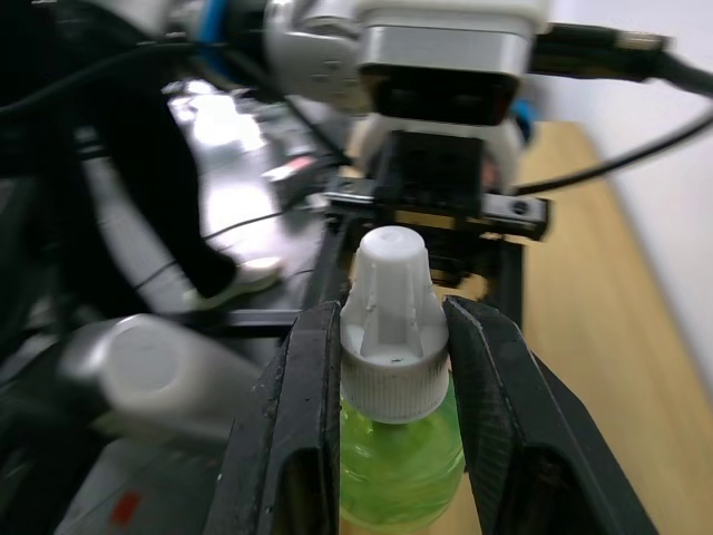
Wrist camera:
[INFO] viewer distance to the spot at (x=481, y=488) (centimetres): 7.2
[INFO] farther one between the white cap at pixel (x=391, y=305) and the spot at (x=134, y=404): spot at (x=134, y=404)
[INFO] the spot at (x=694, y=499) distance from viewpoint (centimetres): 26.2
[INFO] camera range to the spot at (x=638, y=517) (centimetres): 5.3
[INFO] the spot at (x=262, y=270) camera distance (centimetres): 105.2
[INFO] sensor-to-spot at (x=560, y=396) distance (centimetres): 6.5
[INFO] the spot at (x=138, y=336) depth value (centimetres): 32.6
